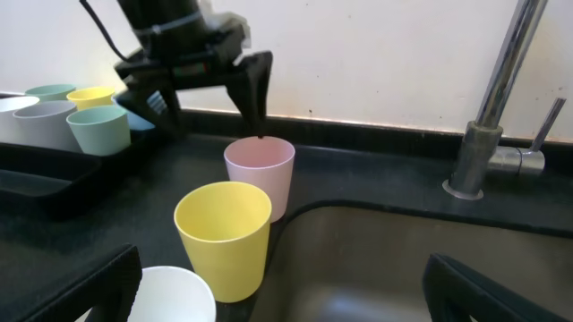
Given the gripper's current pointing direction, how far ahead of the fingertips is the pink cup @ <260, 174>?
The fingertips would draw level with the pink cup @ <260, 174> after a forward move of 18.0 centimeters.

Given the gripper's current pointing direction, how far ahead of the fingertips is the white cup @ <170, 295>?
The fingertips would draw level with the white cup @ <170, 295> after a forward move of 4.3 centimeters.

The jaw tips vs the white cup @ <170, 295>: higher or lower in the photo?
The jaw tips are higher in the photo.

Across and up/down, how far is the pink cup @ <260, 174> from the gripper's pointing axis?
The alignment correction needed for the pink cup @ <260, 174> in the gripper frame is 2.9 centimeters left and 7.5 centimeters down.

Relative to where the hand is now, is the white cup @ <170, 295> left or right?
To grasp the white cup @ <170, 295>, the jaws have to slide left.

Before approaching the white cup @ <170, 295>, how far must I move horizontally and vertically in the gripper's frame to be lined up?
In the gripper's own frame, pointing the fingers straight at the white cup @ <170, 295> calls for a shift of 7.0 centimeters left and 8.0 centimeters down.

